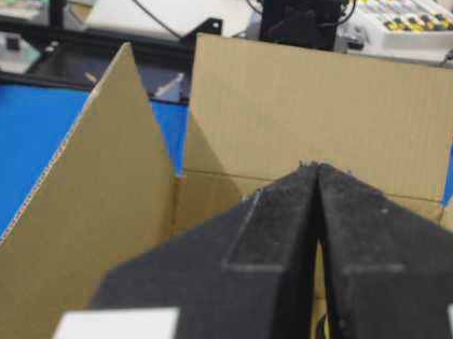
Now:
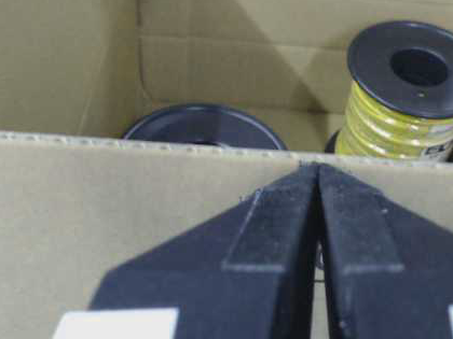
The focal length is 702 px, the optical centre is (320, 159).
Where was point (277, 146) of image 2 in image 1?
hidden
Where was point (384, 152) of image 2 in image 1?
hidden
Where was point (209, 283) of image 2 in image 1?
on the gripper
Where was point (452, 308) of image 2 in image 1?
on the gripper
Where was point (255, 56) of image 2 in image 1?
hidden
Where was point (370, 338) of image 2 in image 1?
on the gripper
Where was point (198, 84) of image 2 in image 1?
hidden
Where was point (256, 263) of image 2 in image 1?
on the gripper
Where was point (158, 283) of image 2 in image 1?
on the gripper
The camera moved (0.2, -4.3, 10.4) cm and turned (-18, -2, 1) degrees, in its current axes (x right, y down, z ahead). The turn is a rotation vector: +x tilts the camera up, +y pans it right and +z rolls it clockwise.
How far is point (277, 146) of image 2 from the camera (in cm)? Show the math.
In image 1: hidden, so can't triangulate
Depth ≈ 33.1 cm
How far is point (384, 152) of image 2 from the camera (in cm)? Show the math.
In image 1: hidden, so can't triangulate
Depth ≈ 38.6 cm
